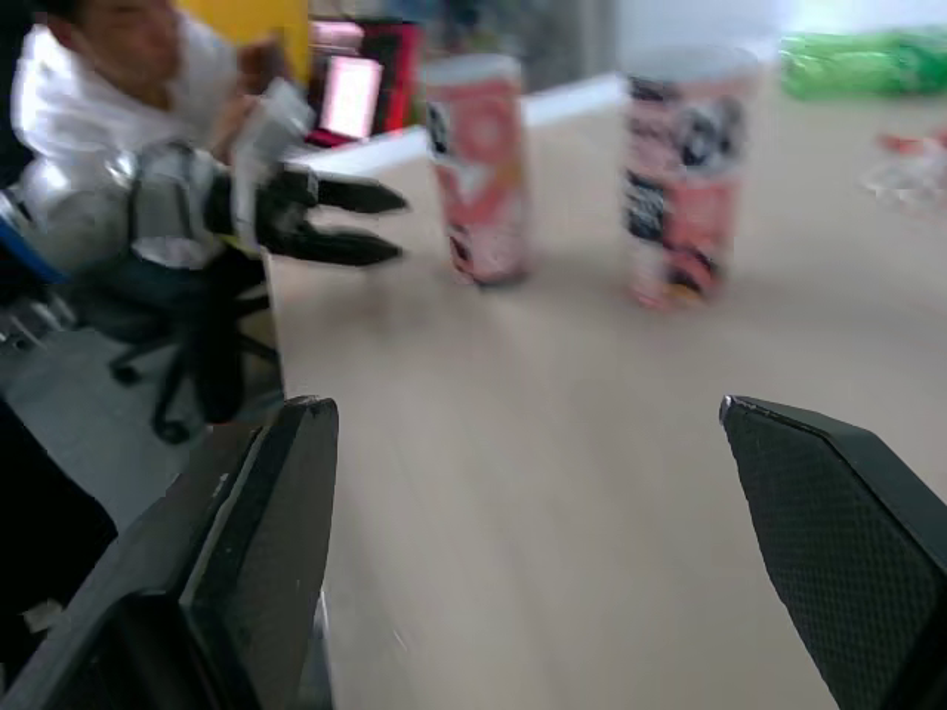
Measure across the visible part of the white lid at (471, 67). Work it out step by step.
Real size ~ 6.5 cm
Endpoints: (420, 74), (519, 62)
Size in pixels = sqrt((519 - 420)**2 + (74 - 62)**2) = 100 px
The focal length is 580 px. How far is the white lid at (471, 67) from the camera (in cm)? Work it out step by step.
Depth = focal length * real size / size in pixels = 580 * 6.5 / 100 = 37.7 cm
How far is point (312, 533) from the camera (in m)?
0.082
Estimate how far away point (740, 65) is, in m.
0.291
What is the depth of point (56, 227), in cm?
39.6
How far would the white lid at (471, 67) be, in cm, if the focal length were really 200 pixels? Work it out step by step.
Depth = focal length * real size / size in pixels = 200 * 6.5 / 100 = 13.0 cm
